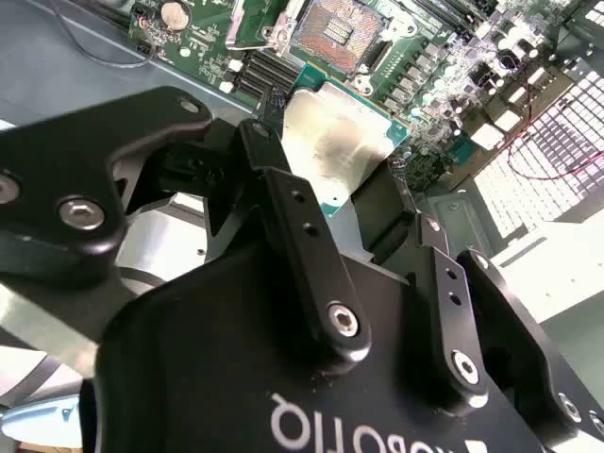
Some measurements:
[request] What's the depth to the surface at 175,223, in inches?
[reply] Depth: 17 in.
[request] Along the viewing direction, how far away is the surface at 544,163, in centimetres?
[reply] I'd estimate 28 cm.
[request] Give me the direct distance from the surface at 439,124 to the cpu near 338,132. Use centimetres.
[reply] Close to 22 cm.
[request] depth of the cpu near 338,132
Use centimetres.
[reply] Looks like 15 cm.
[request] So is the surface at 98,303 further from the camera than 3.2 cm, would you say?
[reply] Yes.
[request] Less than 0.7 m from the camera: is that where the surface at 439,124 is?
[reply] Yes.
